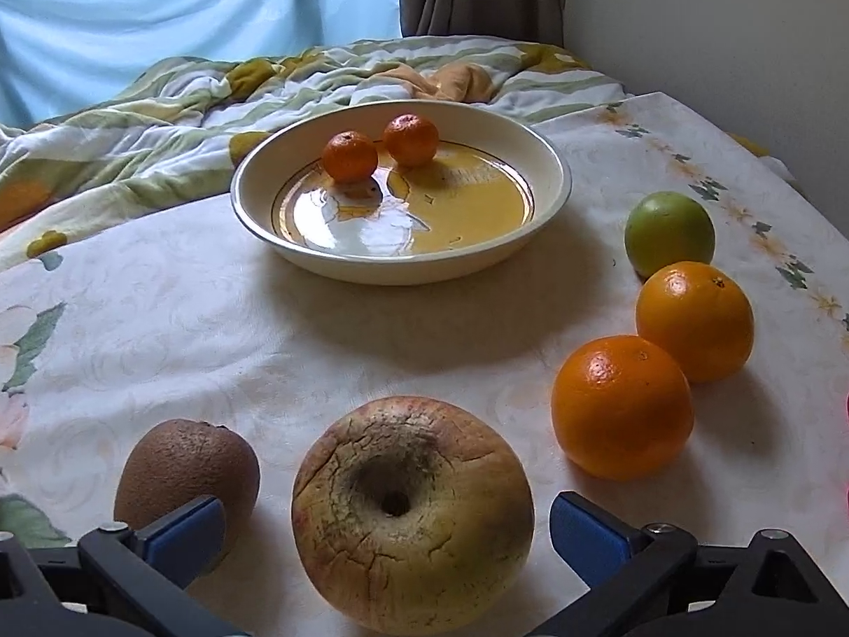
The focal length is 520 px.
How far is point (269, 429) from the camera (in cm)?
21.6
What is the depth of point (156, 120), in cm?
79.1
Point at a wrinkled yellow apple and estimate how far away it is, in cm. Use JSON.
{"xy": [413, 514], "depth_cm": 12.8}
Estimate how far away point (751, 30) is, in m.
0.604
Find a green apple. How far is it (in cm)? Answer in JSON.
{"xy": [669, 234], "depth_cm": 23.4}
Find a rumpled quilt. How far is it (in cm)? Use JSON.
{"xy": [38, 158], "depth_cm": 66.8}
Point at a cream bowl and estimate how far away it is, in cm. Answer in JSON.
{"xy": [263, 171], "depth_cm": 30.8}
